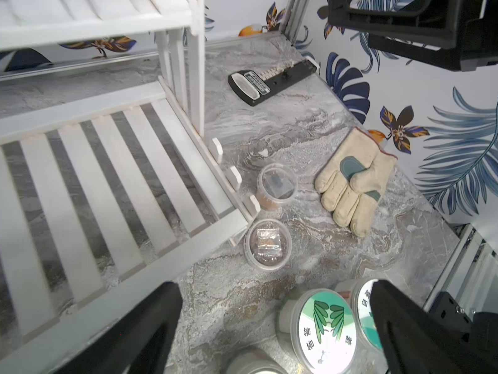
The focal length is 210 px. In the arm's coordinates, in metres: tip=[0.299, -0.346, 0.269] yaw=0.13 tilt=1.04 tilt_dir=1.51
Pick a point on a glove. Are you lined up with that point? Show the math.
Glove: at (352, 179)
Going straight down, the gripper lands at: (225, 305)
Gap right in the image ≈ 0.241 m
Gap up in the image ≈ 0.218 m
Image right, in the arm's axes = (cos(yaw), sin(yaw)) = (cos(0.13), sin(0.13)) = (0.992, 0.130)
Image up, in the arm's axes = (-sin(yaw), cos(yaw)) = (-0.130, 0.992)
Move = gap right × image right + gap up × image up = 0.241 × (0.992, 0.130) + 0.218 × (-0.130, 0.992) = (0.211, 0.248) m
New position = tip + move = (0.299, -0.346) + (0.211, 0.248) = (0.510, -0.098) m
Distance to move = √(0.211² + 0.248²) = 0.326 m
Lined up (within 0.02 m)? 0.326 ≥ 0.02, so no
